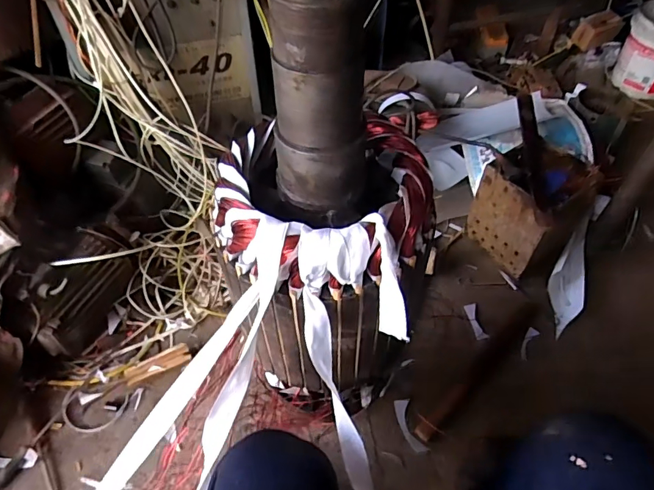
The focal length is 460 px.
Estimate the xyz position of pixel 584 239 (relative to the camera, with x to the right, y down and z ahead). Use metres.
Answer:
(0.622, -0.013, 1.112)

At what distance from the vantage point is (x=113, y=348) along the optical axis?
0.982 m

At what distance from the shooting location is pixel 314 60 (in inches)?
13.02

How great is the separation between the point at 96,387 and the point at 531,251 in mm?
976

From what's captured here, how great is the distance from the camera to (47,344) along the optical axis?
0.905 m

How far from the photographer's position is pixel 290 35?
32.3cm

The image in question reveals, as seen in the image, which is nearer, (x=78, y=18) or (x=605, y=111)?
(x=78, y=18)

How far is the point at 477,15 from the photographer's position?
5.616 ft

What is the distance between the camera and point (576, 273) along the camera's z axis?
1.096 metres

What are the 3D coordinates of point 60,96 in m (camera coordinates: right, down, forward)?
(-0.590, -0.328, 1.015)

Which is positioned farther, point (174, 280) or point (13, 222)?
point (174, 280)

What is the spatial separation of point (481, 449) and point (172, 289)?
74.0cm

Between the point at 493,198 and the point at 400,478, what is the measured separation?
62.4cm

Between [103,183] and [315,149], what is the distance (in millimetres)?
837

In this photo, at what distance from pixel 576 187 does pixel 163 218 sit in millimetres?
981

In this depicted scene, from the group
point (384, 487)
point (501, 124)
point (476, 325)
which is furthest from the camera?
point (501, 124)

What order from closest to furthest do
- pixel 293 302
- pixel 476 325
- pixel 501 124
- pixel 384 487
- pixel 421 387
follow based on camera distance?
1. pixel 293 302
2. pixel 384 487
3. pixel 421 387
4. pixel 476 325
5. pixel 501 124

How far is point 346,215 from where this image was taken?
44.4 centimetres

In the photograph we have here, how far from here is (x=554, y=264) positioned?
1.102 m

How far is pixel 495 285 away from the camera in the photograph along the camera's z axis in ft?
3.592

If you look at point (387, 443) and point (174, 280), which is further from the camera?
point (174, 280)

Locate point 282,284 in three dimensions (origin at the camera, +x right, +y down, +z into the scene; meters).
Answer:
(-0.041, 0.037, 0.423)

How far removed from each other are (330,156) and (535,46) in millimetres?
1663
